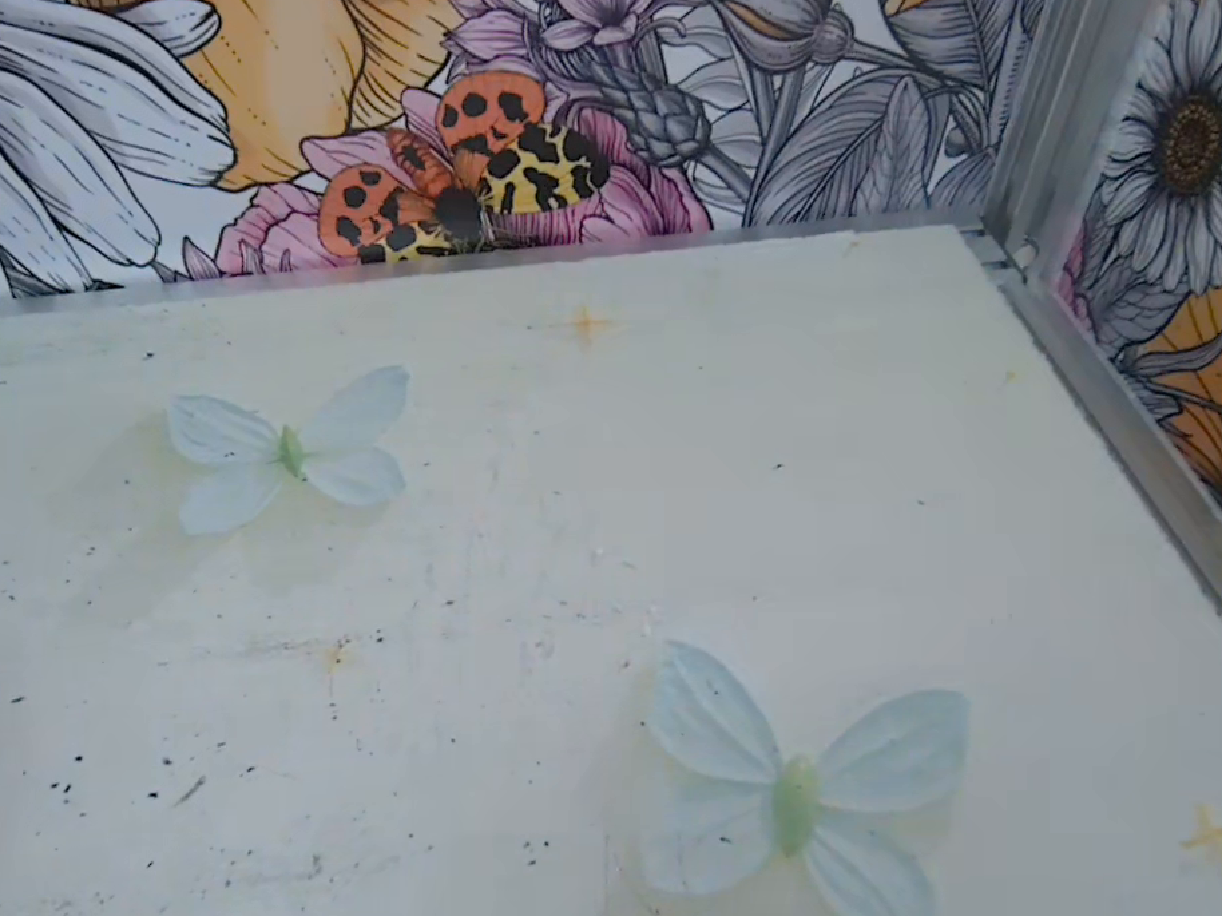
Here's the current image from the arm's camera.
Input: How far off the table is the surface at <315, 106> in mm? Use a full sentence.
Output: Measured up from the table, the surface at <315, 106> is at 50mm.
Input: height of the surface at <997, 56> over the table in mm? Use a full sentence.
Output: Measured up from the table, the surface at <997, 56> is at 52mm.
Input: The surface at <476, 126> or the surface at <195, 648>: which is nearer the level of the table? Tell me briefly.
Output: The one that's lower is the surface at <195, 648>.
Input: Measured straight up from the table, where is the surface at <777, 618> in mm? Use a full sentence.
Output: Measured up from the table, the surface at <777, 618> is at 0mm.
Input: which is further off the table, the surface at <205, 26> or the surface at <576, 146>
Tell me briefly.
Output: The one that's higher is the surface at <205, 26>.
